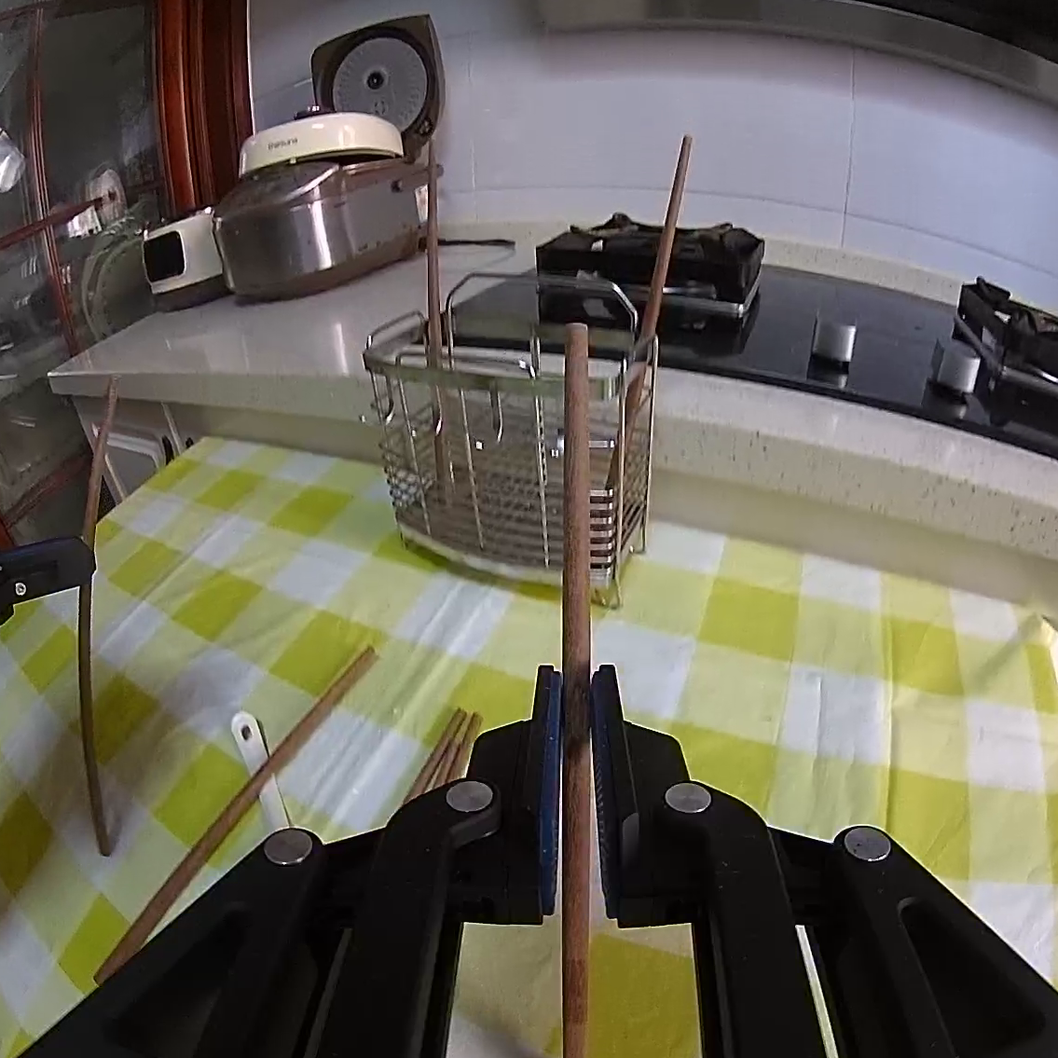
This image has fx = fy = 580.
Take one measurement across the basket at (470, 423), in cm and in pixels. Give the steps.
True size ≈ 15.5 cm
Edge pixels: (380, 428), (651, 444)
Apparent size = sqrt((651 - 380)^2 + (444 - 428)^2) = 271 px
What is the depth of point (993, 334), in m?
0.42
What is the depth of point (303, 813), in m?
0.23
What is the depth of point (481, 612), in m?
0.34
